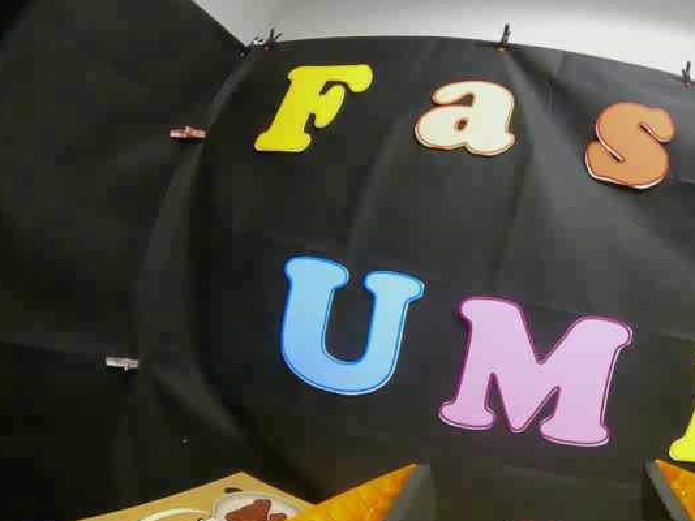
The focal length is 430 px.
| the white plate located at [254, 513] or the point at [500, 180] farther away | the point at [500, 180] |
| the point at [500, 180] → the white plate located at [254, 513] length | 96.5 centimetres |
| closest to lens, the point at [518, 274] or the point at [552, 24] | the point at [518, 274] |
